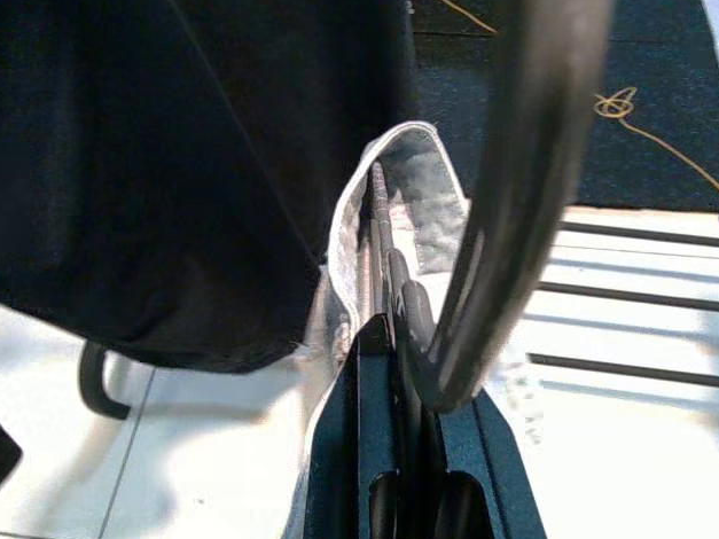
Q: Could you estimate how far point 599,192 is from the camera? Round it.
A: 87cm.
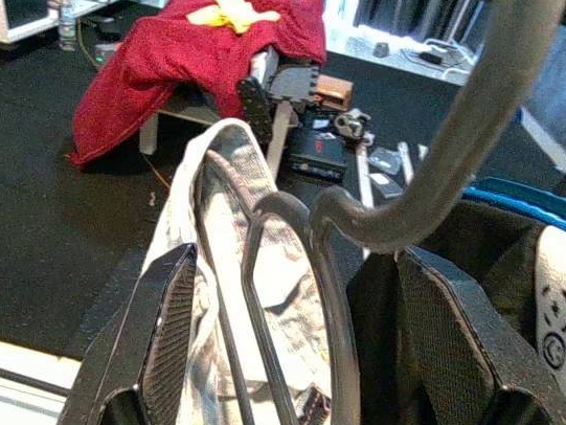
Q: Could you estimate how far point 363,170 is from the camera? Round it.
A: 172cm.
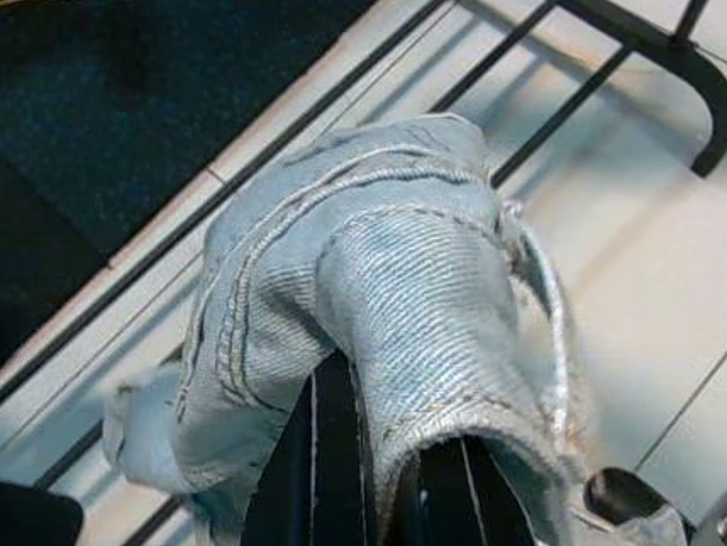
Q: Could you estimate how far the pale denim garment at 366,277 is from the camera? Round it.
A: 9cm.
